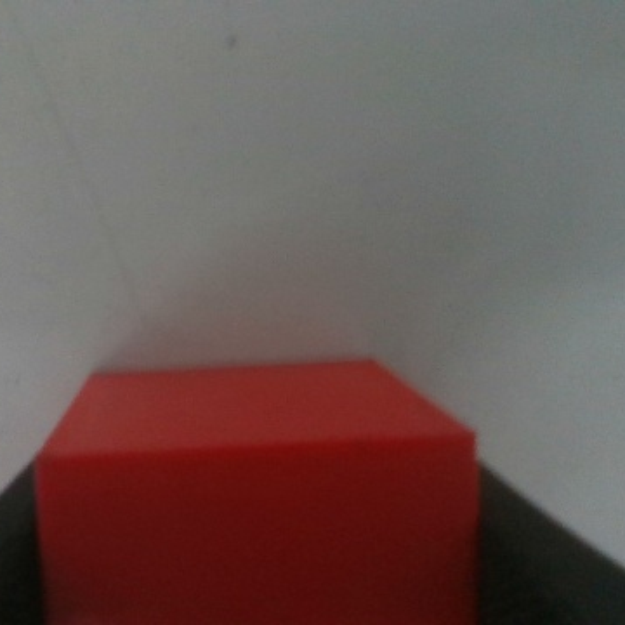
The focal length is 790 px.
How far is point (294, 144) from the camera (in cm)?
14.8
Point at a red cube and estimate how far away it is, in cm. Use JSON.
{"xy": [256, 488], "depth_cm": 9.7}
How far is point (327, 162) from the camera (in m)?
0.149
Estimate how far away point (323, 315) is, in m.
0.152
